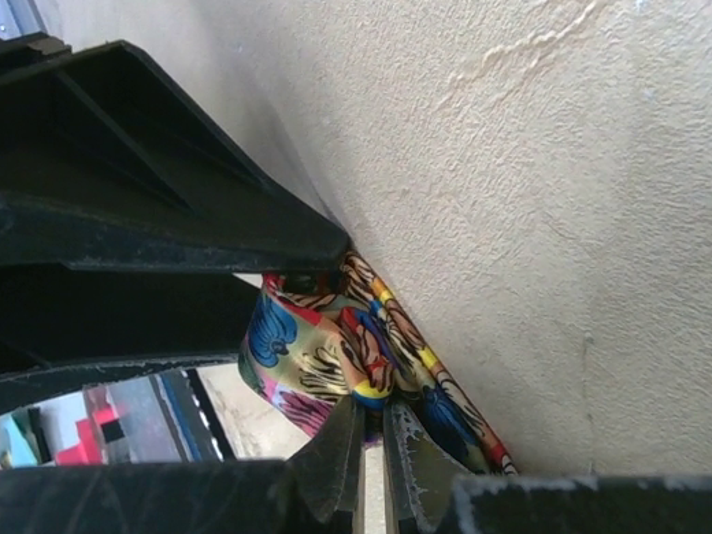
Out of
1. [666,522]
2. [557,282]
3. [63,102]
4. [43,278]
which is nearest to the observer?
[666,522]

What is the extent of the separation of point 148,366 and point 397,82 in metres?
0.099

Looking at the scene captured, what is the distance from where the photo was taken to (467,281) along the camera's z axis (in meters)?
0.122

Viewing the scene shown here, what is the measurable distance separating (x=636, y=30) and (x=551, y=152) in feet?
0.075

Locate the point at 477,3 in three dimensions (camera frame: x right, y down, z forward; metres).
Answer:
(0.020, -0.044, 0.097)

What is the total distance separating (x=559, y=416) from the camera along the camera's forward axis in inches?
4.32

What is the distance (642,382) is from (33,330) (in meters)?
0.143

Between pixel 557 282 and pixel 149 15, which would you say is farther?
pixel 149 15

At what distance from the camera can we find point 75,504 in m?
0.034

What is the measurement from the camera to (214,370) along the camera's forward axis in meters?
0.339

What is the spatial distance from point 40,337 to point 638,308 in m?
0.141

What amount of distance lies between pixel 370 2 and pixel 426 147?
0.107ft

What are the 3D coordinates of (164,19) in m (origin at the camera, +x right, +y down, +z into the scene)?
(-0.076, -0.099, 0.239)

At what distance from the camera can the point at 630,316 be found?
0.294ft

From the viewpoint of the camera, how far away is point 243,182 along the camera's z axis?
155mm

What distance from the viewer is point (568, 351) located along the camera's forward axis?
0.338 feet

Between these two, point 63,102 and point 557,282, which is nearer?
point 557,282

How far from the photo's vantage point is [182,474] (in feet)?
0.115

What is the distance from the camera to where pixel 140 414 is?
24.15 inches

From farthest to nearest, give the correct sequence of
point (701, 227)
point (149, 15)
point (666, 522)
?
point (149, 15) → point (701, 227) → point (666, 522)

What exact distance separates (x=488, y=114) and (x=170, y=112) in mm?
89

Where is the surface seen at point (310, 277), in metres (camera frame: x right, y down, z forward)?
(-0.011, 0.003, 0.152)

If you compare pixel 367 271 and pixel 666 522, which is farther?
pixel 367 271
